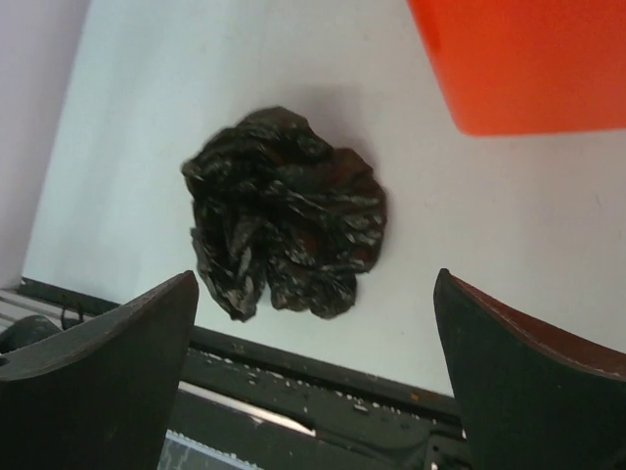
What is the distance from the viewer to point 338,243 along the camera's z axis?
499 millimetres

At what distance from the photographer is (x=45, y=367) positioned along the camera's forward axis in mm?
72

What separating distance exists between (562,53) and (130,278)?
2.101ft

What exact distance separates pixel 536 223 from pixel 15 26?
946 mm

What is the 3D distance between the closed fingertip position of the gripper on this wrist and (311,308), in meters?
0.362

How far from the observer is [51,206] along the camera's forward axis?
2.580 feet

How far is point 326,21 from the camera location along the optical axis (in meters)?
0.603

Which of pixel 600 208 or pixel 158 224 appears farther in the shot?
pixel 158 224

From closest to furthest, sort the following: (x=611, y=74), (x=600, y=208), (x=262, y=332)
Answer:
(x=611, y=74) → (x=600, y=208) → (x=262, y=332)

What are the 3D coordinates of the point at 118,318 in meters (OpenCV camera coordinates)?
(-0.046, 0.020, 0.101)

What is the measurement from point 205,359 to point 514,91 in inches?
19.75

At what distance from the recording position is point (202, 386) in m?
0.590

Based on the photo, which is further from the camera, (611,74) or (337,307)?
(337,307)

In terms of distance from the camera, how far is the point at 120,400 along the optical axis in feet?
0.303

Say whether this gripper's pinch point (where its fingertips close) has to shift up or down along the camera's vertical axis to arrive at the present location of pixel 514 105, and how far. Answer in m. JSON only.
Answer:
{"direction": "up", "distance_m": 0.142}

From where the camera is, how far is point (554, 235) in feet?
1.460

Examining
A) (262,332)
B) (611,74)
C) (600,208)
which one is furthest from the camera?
(262,332)

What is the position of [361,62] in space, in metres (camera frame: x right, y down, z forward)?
(0.066, -0.234, 0.570)

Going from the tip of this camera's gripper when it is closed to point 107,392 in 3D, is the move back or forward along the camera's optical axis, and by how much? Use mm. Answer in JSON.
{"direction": "back", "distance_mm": 63}

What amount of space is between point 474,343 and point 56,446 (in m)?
0.096

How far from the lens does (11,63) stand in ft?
2.589

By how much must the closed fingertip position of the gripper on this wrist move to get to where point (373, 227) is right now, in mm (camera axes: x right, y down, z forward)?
(71, -26, 347)

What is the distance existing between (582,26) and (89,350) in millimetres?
345

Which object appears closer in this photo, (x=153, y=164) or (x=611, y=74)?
(x=611, y=74)

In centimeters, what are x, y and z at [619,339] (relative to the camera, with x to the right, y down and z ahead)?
(30.3, 10.3, 40.8)

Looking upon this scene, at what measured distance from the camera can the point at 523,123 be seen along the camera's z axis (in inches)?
17.32
